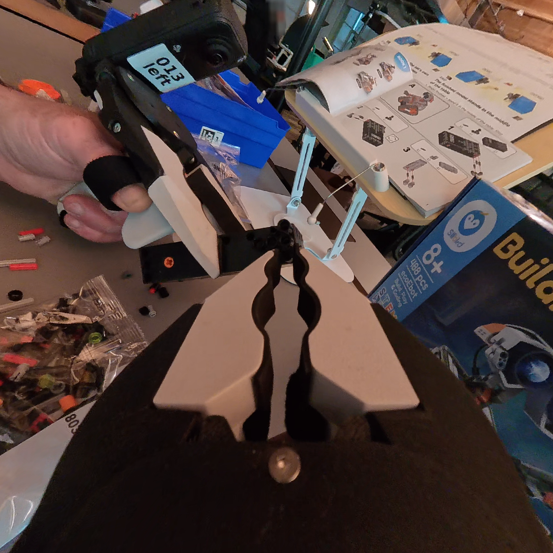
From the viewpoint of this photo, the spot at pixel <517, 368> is 16 cm away.
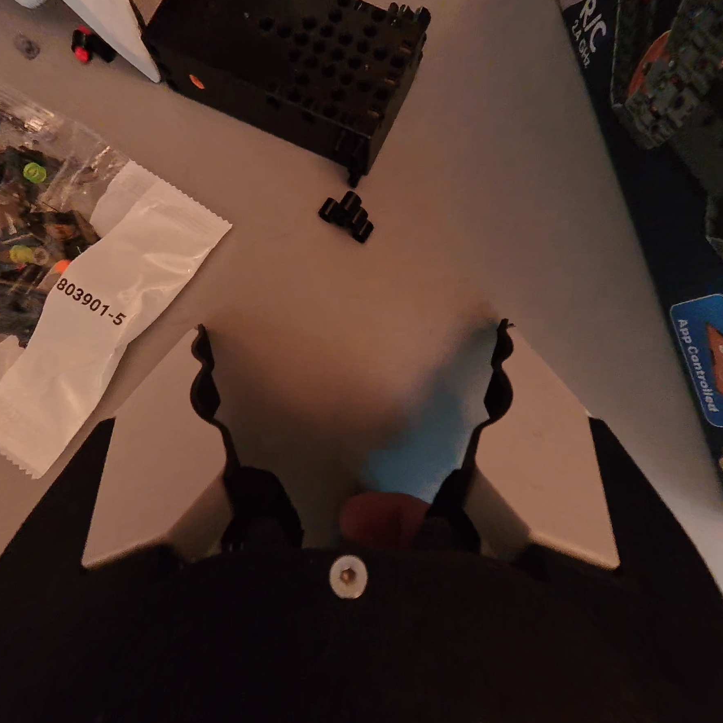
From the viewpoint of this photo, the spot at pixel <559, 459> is 7 cm away.
